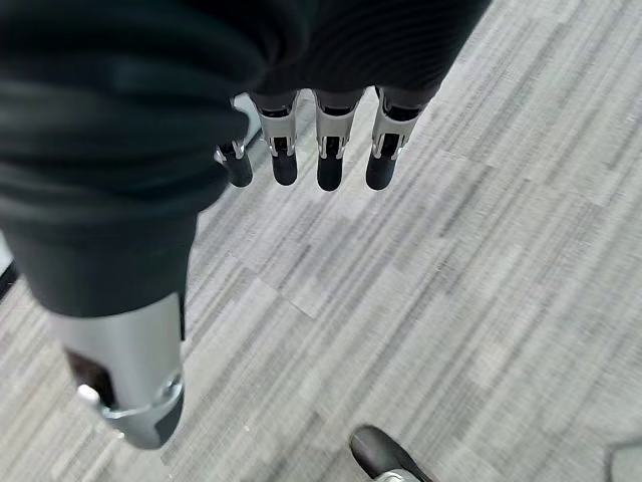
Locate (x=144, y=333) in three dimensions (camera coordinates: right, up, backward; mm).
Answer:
(-34, -16, -67)

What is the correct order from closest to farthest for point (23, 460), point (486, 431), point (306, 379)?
point (486, 431), point (306, 379), point (23, 460)

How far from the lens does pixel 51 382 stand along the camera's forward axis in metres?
0.837

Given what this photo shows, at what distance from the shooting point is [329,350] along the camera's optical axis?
610 millimetres

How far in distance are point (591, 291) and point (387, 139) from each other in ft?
1.875

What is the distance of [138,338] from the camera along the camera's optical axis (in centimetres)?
6.7

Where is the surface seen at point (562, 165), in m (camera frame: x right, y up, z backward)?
(0.464, 0.166, -0.579)

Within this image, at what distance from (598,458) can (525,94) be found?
64.0cm

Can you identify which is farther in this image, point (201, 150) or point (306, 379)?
point (306, 379)

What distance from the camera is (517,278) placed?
1.788ft

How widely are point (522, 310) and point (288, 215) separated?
48.1 centimetres

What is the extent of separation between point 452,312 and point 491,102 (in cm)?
43.8

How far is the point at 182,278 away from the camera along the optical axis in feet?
0.246

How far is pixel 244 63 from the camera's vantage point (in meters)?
0.062

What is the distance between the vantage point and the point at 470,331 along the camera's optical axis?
543mm

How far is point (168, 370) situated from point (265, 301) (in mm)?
612

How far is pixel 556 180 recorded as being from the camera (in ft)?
1.874

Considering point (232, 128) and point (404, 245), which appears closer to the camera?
point (232, 128)

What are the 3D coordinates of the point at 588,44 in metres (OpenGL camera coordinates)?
(0.563, 0.424, -0.625)

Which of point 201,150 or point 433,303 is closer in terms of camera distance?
point 201,150

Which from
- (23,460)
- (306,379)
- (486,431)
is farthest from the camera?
(23,460)

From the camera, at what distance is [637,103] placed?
56.6 centimetres

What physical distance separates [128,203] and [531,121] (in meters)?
0.771
